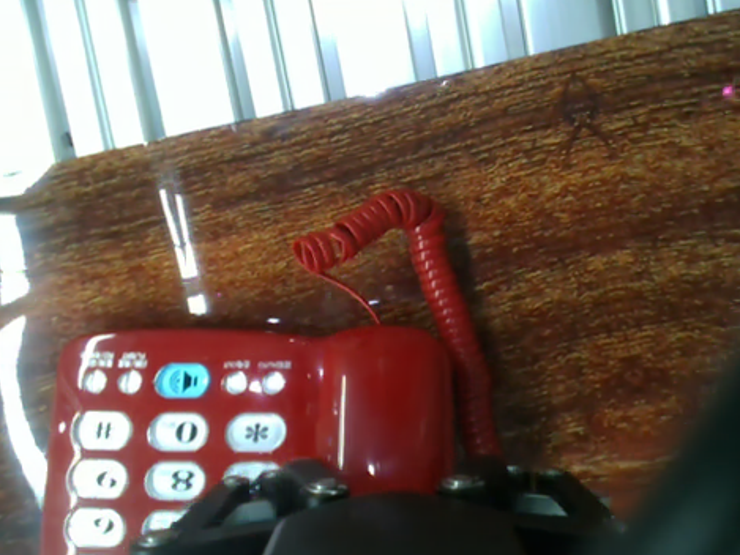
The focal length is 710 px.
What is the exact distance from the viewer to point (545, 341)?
30.6 centimetres

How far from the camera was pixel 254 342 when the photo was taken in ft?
0.95

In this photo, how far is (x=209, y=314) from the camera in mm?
314

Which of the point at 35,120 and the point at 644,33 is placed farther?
the point at 35,120

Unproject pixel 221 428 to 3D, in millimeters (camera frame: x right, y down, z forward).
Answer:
(-58, 59, 284)

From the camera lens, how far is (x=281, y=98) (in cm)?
30.7

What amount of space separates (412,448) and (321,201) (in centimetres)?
11.1

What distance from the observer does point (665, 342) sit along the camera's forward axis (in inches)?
11.90

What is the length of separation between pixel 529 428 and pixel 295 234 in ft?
0.43

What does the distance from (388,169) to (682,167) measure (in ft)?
0.41

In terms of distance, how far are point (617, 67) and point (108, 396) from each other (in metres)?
0.25

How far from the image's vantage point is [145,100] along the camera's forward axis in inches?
12.22

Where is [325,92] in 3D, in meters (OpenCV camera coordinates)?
(-0.019, -0.079, 0.305)

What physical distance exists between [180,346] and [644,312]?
0.20 meters

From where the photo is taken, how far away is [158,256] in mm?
314

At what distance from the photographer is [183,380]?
0.29 meters

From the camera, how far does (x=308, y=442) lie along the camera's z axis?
283mm

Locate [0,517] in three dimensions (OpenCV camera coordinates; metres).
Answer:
(-0.165, 0.108, 0.330)

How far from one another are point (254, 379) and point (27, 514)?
0.13m
